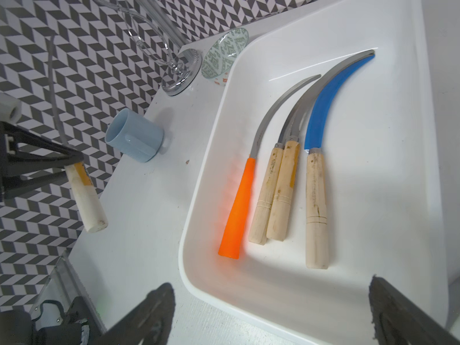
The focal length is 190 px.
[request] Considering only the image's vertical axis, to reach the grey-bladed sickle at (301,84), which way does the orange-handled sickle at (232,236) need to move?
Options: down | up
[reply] up
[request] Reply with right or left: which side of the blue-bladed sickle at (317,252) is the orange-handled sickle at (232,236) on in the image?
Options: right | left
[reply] left
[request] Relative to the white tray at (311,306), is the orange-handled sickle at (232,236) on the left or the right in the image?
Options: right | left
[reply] left
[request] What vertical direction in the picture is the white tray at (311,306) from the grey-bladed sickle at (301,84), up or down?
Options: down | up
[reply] down
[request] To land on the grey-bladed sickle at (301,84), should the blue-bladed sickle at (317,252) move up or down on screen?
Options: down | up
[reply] up
